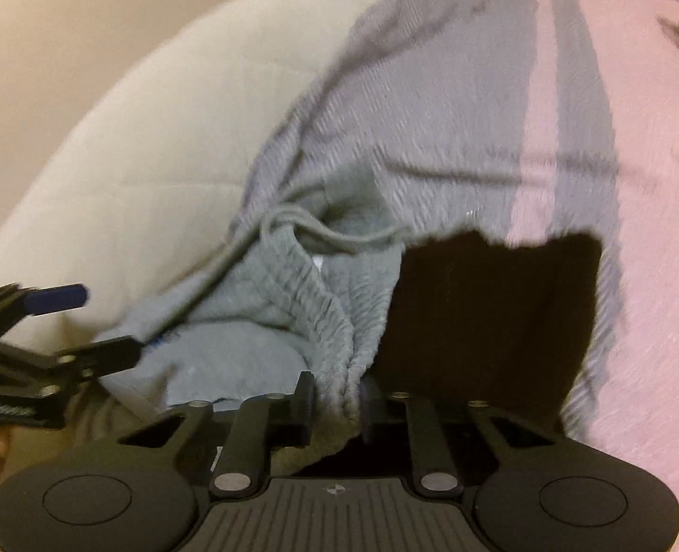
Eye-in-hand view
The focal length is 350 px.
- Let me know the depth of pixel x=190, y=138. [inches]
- 12.7 inches
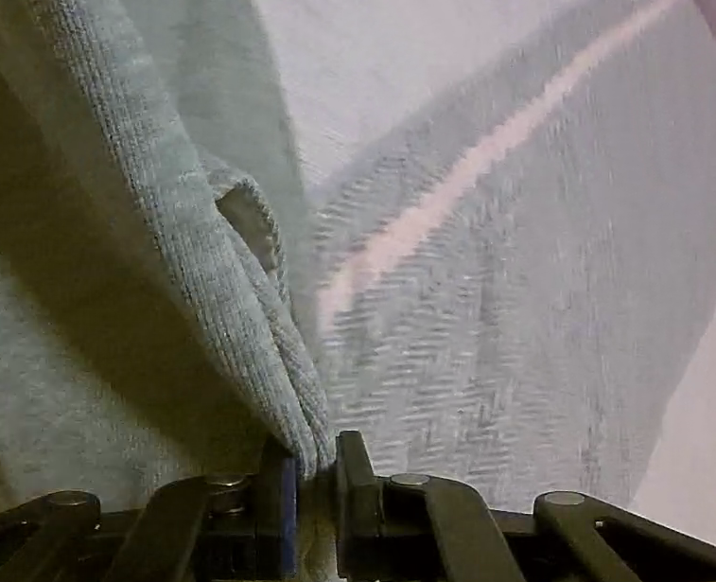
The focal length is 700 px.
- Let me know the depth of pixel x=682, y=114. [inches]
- 30.0 inches
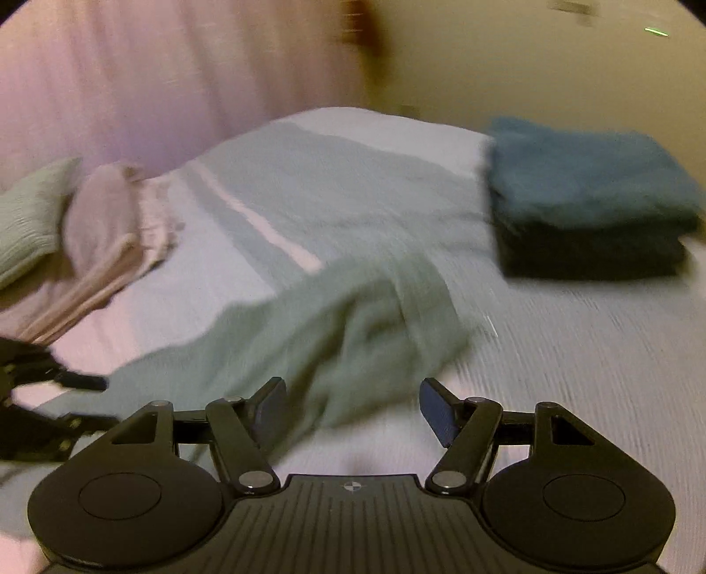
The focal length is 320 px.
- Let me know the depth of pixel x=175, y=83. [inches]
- 43.5 inches
